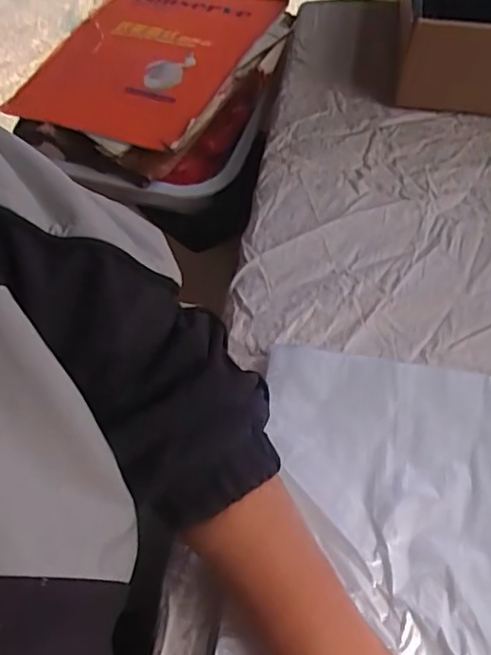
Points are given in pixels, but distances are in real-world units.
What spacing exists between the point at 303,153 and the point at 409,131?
11.1 centimetres

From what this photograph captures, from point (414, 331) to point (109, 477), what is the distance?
293mm

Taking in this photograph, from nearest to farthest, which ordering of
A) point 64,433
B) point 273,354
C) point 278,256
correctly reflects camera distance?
point 64,433
point 273,354
point 278,256

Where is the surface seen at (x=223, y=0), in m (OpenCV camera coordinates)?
(-0.029, -0.427, 0.797)

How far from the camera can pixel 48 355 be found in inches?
9.24

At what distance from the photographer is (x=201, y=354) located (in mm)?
315

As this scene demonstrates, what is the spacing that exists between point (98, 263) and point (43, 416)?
2.70 inches

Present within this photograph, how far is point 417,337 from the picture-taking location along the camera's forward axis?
47.8cm

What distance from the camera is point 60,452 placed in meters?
0.249

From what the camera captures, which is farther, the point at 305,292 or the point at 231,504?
the point at 305,292

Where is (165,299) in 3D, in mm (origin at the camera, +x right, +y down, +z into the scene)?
(-40, -14, 293)

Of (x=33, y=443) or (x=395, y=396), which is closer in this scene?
(x=33, y=443)

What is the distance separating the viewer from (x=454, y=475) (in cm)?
41.1

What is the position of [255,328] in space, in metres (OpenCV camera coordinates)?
(0.009, 0.001, 0.493)

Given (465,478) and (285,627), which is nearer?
(285,627)

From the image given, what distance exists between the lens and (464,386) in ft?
1.457

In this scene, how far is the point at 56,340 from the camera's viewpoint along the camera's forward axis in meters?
0.236

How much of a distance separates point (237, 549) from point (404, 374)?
0.669ft

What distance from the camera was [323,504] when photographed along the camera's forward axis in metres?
0.391

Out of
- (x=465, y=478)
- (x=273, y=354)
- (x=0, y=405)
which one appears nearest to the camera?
(x=0, y=405)

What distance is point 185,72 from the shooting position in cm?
70.9

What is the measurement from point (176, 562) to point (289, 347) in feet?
0.578

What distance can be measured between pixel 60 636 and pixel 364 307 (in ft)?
1.112
